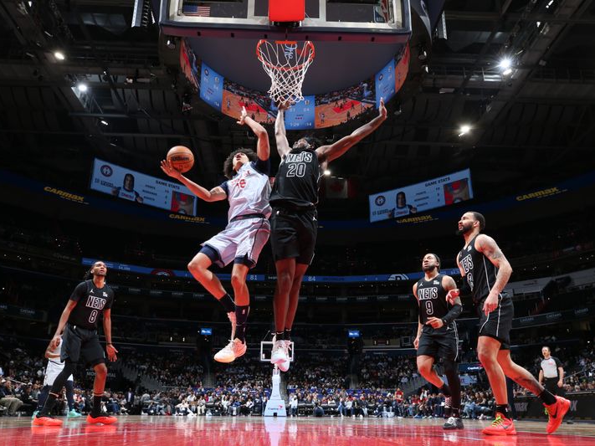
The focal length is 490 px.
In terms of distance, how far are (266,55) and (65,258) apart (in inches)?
866

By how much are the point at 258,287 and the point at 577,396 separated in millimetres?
25658

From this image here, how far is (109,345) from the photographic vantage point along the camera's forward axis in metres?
6.53

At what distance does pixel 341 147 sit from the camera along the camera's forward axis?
4.72 metres

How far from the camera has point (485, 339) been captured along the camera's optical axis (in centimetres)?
505

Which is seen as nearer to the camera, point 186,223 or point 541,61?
point 541,61

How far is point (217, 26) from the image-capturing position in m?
5.88

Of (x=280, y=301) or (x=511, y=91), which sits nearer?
(x=280, y=301)

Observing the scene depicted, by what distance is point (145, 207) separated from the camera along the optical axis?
107 ft

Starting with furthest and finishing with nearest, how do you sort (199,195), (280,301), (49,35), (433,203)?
(433,203) → (49,35) → (199,195) → (280,301)

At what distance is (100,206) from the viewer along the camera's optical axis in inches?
1226

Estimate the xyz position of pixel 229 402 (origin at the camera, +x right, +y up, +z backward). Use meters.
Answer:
(-3.21, -8.45, -22.84)

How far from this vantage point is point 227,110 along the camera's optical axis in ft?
50.4

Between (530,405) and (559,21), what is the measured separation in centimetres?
1106

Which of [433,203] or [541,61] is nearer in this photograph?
[541,61]

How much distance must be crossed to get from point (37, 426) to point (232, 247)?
325 cm

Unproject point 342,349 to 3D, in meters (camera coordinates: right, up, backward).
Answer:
(3.04, -8.54, -32.91)

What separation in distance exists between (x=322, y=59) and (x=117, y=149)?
14690 mm

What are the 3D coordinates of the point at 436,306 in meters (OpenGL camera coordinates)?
(1.92, -1.16, -6.77)

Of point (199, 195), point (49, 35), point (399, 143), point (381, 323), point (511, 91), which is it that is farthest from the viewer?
point (381, 323)

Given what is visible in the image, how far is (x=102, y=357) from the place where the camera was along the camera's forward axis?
627cm

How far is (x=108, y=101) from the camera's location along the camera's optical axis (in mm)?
21745

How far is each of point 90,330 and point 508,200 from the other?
28.5m
